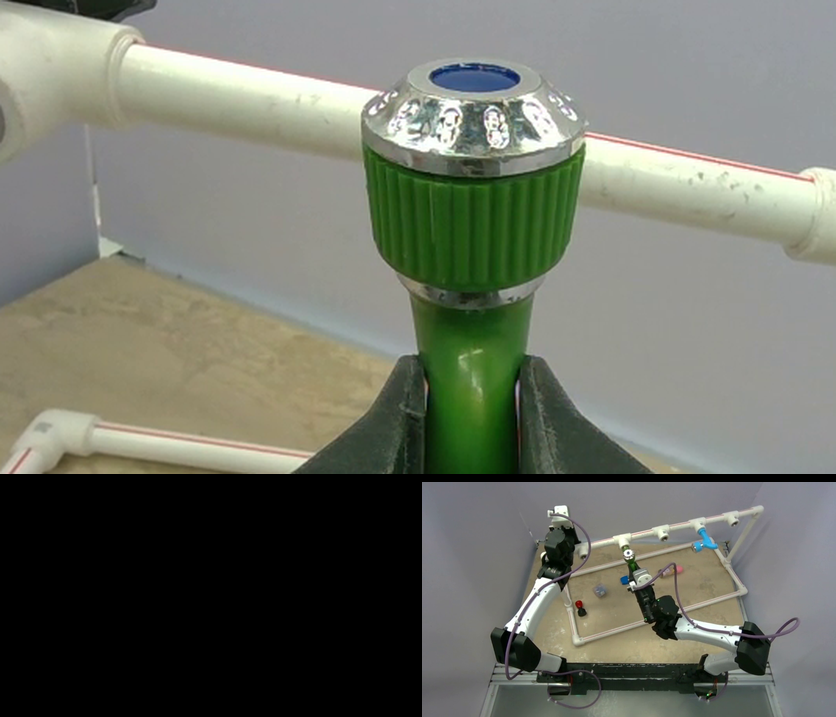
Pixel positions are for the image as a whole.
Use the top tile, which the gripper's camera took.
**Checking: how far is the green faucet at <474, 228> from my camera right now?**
10.7 cm

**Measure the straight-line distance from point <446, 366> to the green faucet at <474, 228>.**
3.0 cm

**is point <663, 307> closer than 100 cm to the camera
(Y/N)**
Y

